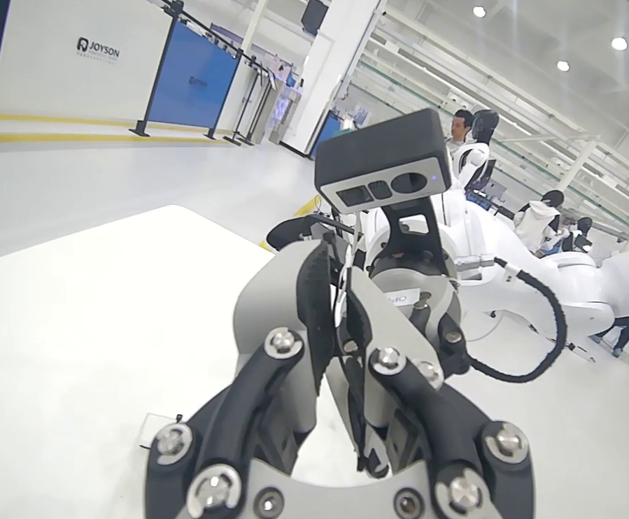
Q1. Which is at a greater distance from the camera, the surface at column 351, row 29 or the surface at column 536, row 142?
A1. the surface at column 536, row 142

Q2. Which is at a greater distance from the camera, the surface at column 627, row 159 or the surface at column 425, row 310?
A2. the surface at column 627, row 159

Q3. Which is at a greater distance from the camera, the surface at column 164, row 329 or the surface at column 368, row 172?
A3. the surface at column 164, row 329

Q4. Find the real distance, not the image one, between the surface at column 166, row 492 and the surface at column 425, row 310. Use cm.
A4. 15 cm

Q5. Does the gap between the lens and the surface at column 166, row 492 exceed 10 cm?
A5. no

Q6. I'd like to know the distance between the surface at column 164, row 329 and the surface at column 627, row 159. Use cm.
A6. 687 cm

Q7. Please compute the straight-line distance between the surface at column 368, row 172 and the surface at column 351, row 29. Use cm.
A7. 506 cm

